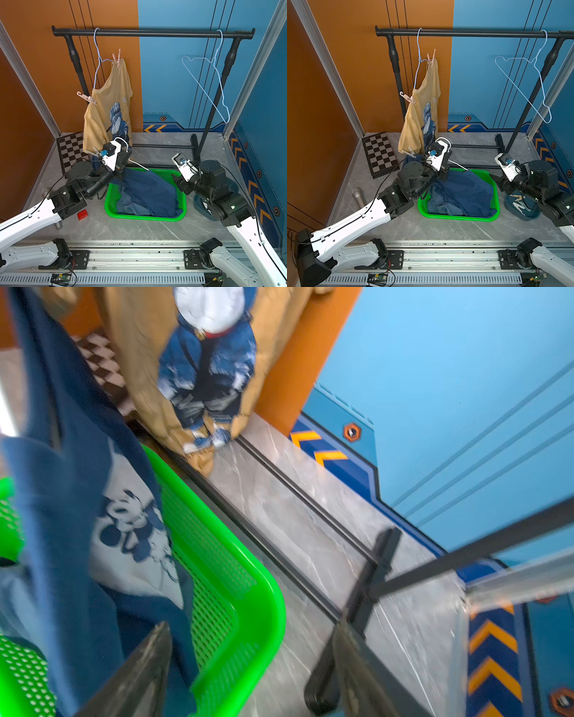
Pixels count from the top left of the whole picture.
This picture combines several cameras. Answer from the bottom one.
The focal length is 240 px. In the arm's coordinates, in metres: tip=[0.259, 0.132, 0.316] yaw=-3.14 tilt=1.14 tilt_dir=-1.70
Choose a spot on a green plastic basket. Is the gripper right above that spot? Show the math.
Green plastic basket: pixel (270, 603)
Spot straight below the gripper: (195, 675)
Error right in the picture ≈ 0.085 m
Error up in the picture ≈ 0.074 m
Picture right, in the arm's axes = (cos(yaw), sin(yaw)) = (cos(-3.14), sin(-3.14)) = (-1.000, -0.002)
Picture up, in the arm's axes = (-sin(yaw), cos(yaw)) = (0.002, -1.000)
Move = error right × picture right + error up × picture up = 0.085 × (-1.000, -0.002) + 0.074 × (0.002, -1.000) = (-0.085, -0.074) m
Target = tip + move = (0.259, 0.132) + (-0.085, -0.074) = (0.174, 0.058) m
Distance to move = √((-0.085)² + (-0.074)²) = 0.113 m
Lined up (within 0.02 m)? 0.113 ≥ 0.02, so no
